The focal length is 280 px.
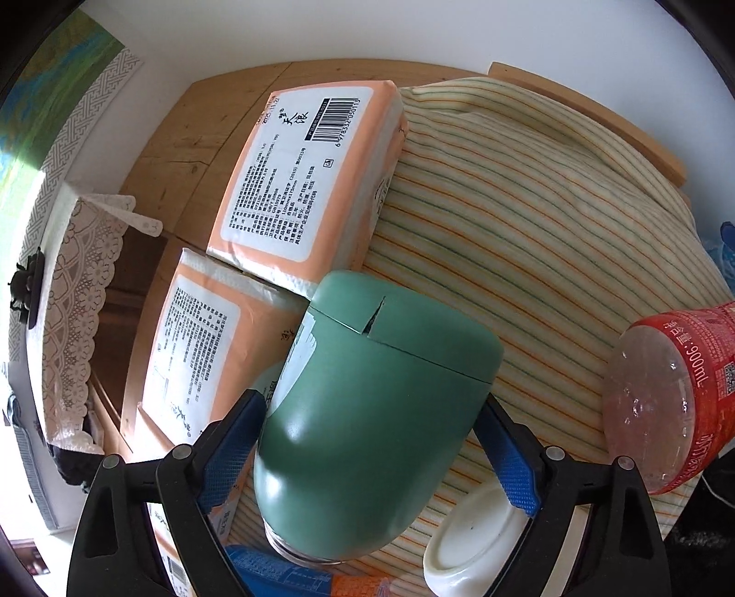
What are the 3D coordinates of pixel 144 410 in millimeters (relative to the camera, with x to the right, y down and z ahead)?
(-151, 66, 137)

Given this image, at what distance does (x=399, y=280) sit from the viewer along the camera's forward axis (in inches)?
5.94

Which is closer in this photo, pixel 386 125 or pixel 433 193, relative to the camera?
pixel 386 125

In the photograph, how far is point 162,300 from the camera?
62.2 centimetres

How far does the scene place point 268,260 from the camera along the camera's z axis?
0.398 feet

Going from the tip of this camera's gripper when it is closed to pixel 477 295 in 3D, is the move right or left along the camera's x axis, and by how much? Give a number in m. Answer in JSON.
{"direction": "right", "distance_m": 0.056}

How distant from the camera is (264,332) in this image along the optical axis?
0.125 meters

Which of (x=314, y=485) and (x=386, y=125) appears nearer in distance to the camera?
(x=314, y=485)

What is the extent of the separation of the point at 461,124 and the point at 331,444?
7.62 inches

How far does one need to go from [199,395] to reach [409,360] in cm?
11.2

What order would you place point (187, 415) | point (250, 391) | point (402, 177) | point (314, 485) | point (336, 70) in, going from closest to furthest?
point (314, 485) < point (250, 391) < point (187, 415) < point (402, 177) < point (336, 70)

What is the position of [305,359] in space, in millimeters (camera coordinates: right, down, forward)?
(-20, 15, 87)

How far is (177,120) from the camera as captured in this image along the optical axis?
79.0cm

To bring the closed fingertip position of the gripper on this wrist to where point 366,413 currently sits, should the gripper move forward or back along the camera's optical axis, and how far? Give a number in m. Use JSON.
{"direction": "back", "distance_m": 0.055}

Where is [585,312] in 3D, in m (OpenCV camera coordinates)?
(0.119, 0.000, 0.122)

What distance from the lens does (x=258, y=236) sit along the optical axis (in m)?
0.123

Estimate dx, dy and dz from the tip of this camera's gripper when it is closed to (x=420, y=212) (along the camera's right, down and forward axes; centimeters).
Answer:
(2.9, -9.0, 1.7)

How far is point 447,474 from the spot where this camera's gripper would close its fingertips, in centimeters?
6.9

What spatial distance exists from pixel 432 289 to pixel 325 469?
104mm

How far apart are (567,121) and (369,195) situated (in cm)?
18.7

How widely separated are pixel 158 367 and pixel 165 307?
3.7 centimetres

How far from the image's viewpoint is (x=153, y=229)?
53.0 cm

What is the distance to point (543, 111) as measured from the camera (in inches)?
5.90

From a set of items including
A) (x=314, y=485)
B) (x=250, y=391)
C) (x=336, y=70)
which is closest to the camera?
(x=314, y=485)

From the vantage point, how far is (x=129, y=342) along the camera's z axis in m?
0.638

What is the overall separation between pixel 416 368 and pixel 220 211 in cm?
13.2

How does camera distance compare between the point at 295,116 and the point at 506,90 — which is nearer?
the point at 295,116
